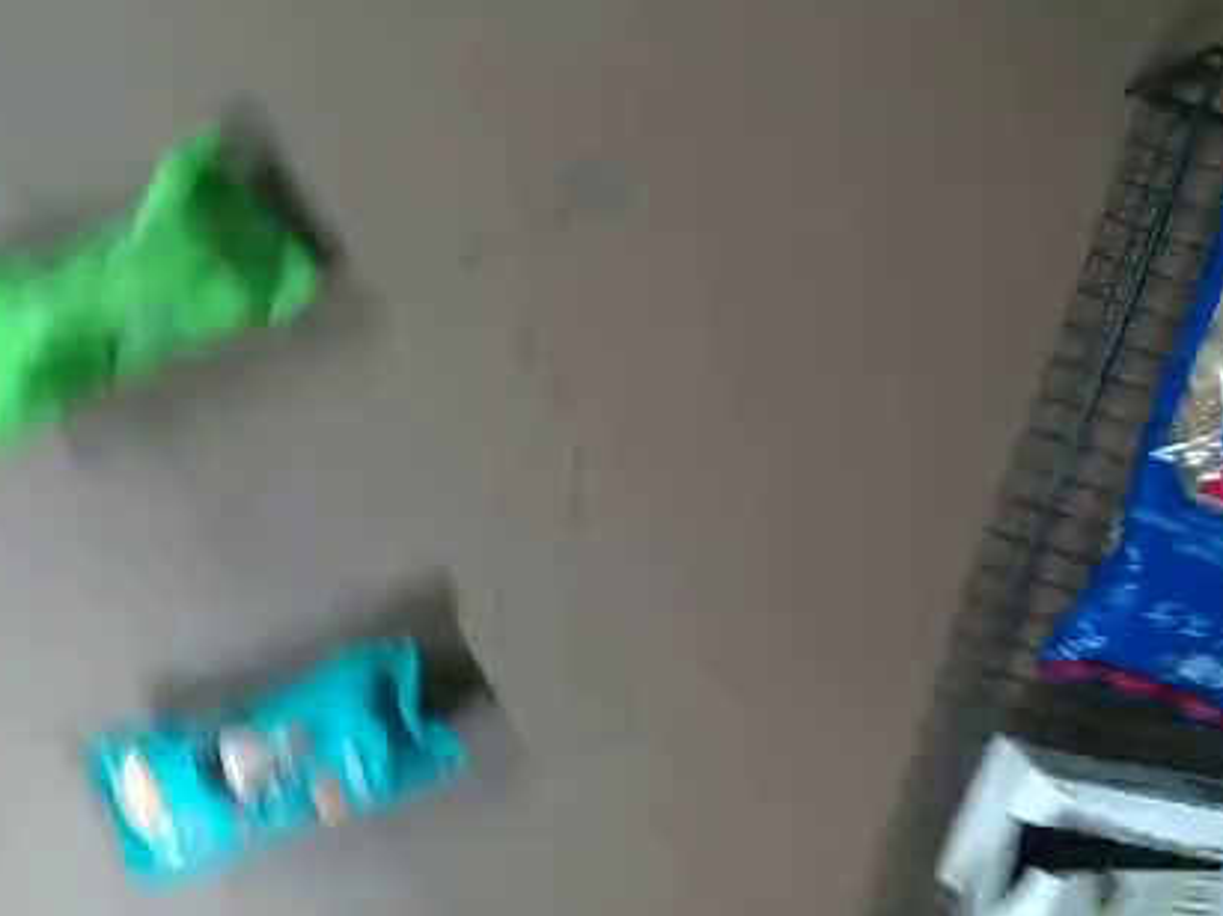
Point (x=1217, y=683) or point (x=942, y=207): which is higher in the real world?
point (x=1217, y=683)
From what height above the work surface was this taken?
around 41.6 cm
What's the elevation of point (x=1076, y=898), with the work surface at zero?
around 6.7 cm
